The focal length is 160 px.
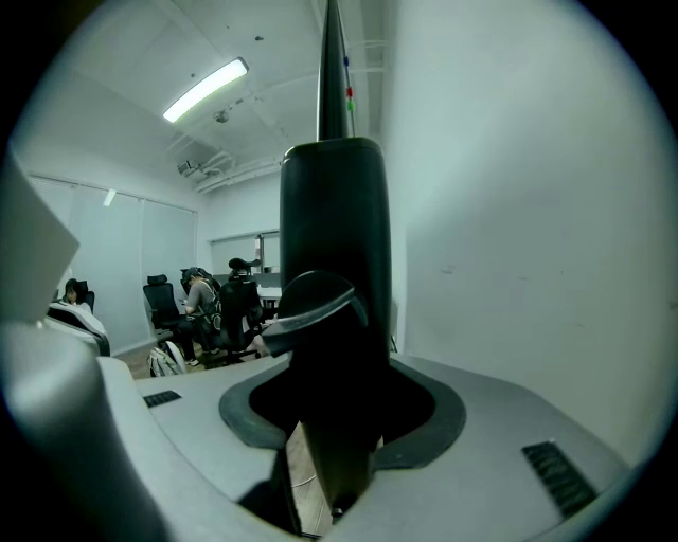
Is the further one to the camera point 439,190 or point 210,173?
point 210,173

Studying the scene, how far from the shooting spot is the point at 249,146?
247.8 centimetres

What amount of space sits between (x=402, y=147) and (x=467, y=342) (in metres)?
1.57

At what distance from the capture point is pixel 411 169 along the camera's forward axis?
104.9 centimetres

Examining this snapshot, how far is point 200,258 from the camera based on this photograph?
2813 millimetres

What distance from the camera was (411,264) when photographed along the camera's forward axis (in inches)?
50.03

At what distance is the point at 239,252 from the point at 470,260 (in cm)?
351.8

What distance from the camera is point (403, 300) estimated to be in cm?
156.3

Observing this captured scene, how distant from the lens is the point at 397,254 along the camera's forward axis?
1.79 m

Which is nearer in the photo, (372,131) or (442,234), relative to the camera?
(442,234)

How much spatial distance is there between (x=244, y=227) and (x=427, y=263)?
3155 millimetres

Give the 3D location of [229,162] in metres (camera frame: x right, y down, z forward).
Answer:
(-2.204, -2.145, 2.428)

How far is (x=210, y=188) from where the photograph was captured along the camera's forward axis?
2586 mm

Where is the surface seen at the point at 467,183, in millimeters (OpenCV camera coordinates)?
(459, -315, 446)

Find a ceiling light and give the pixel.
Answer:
(207, 91)

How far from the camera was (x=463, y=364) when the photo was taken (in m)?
0.48

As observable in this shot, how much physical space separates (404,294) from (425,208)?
90.6cm

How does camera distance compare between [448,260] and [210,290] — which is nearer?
[448,260]

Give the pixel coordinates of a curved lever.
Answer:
(313,301)
